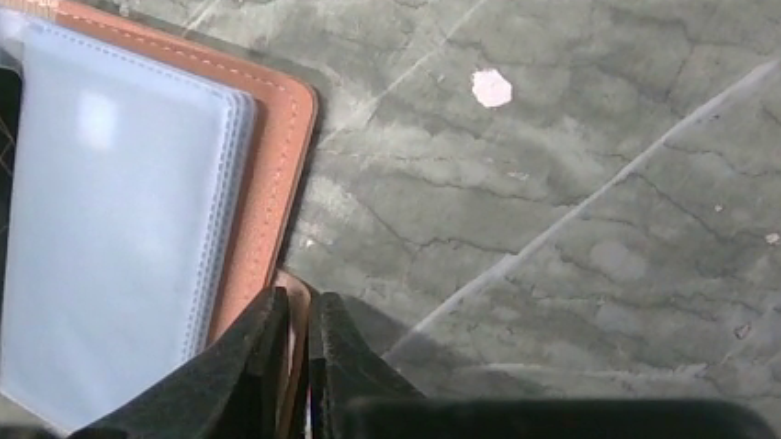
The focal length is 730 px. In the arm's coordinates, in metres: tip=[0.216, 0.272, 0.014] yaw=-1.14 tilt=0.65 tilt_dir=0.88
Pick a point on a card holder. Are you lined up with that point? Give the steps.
Card holder: at (135, 147)
Going straight down, the gripper lands at: (318, 290)
Error right in the image ≈ -0.036 m
Error up in the image ≈ 0.030 m
Image right, in the arm's axes = (cos(yaw), sin(yaw)) = (cos(-1.14), sin(-1.14)) = (0.418, -0.909)
Image up, in the arm's axes = (-sin(yaw), cos(yaw)) = (0.909, 0.418)
Move = error right * image right + error up * image up = -0.036 * (0.418, -0.909) + 0.030 * (0.909, 0.418) = (0.012, 0.045) m
New position = tip + move = (0.216, 0.272) + (0.012, 0.045) = (0.228, 0.317) m
Length of the move = sqrt(0.012^2 + 0.045^2) = 0.047 m
Lined up (within 0.02 m)? 0.047 >= 0.02, so no
